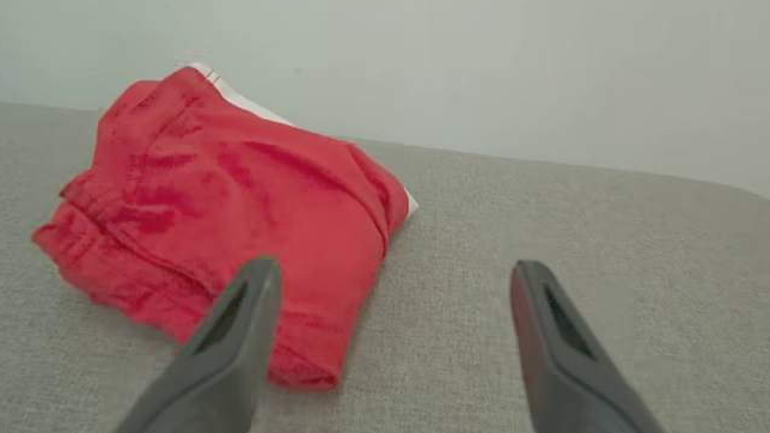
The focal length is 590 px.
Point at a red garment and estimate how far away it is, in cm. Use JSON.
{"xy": [215, 188], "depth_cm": 25.1}
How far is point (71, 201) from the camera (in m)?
0.24
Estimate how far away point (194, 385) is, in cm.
7.7
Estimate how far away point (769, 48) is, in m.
0.61
